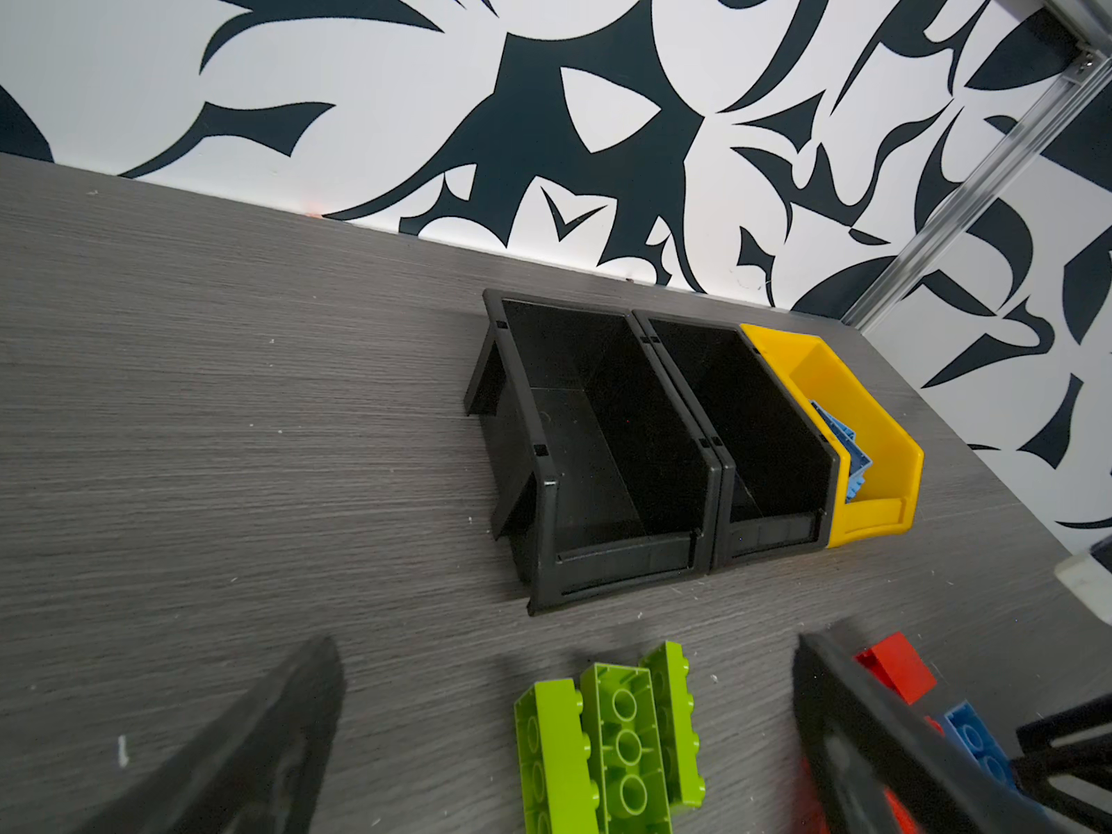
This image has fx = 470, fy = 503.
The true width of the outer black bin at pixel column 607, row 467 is 131 millimeters.
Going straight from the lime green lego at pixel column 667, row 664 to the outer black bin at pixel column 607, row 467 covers 143 millimeters.
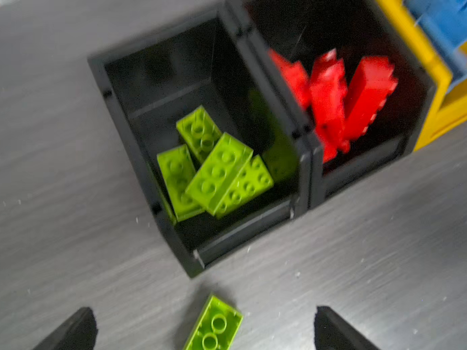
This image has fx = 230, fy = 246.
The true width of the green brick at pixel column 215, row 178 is 32 millimeters.
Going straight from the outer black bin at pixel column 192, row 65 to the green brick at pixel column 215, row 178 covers 111 millimeters.
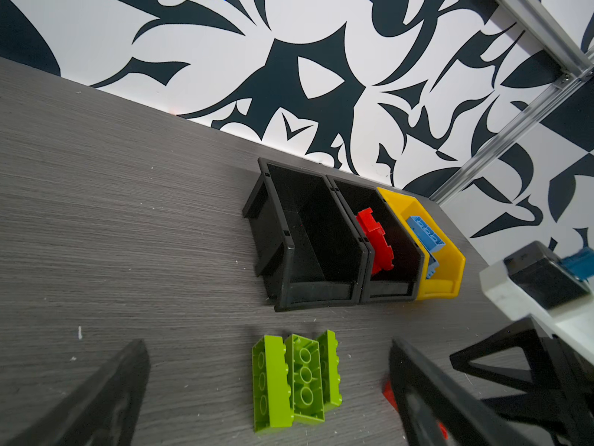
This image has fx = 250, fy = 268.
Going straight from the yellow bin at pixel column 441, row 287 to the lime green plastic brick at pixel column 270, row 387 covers 343 millimeters.
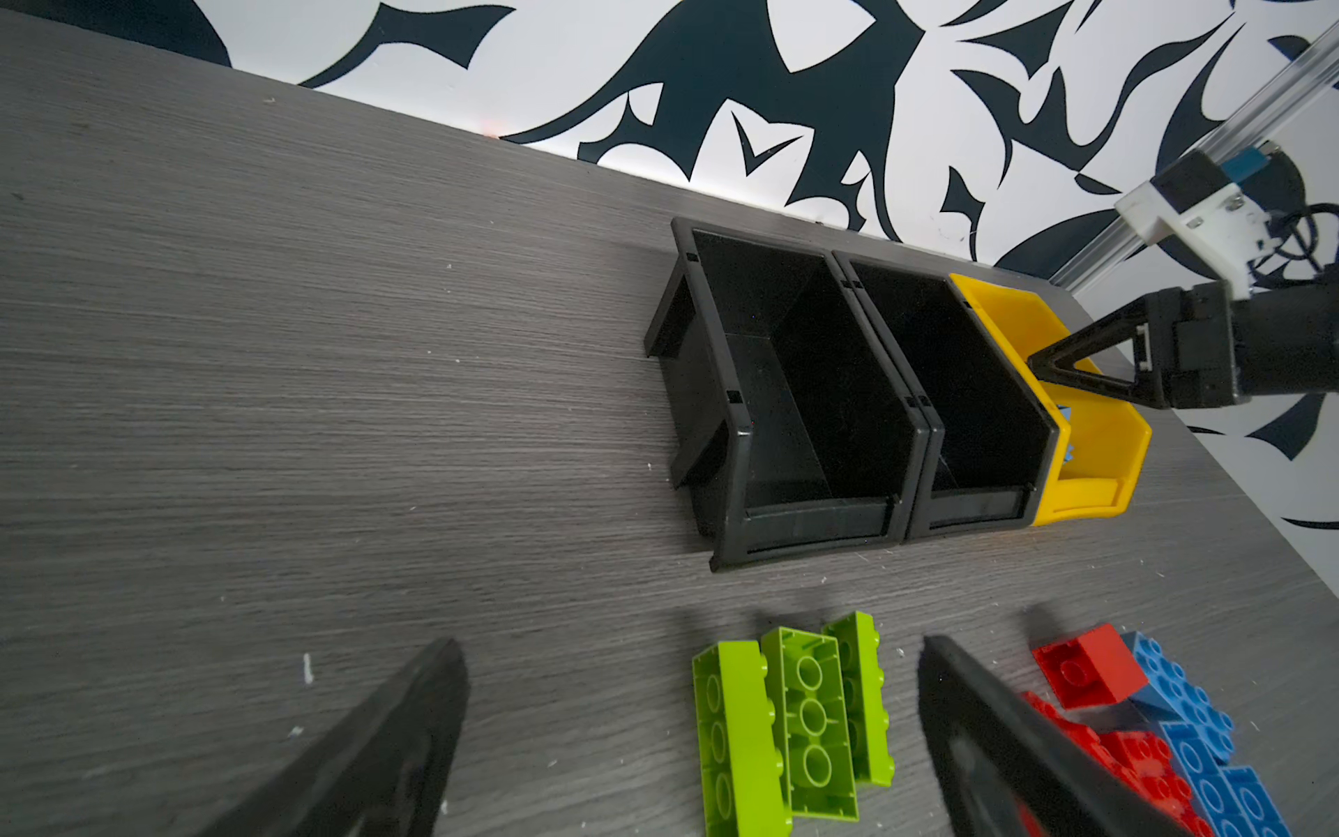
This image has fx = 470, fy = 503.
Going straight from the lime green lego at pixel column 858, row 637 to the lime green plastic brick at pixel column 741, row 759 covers 79 millimeters.
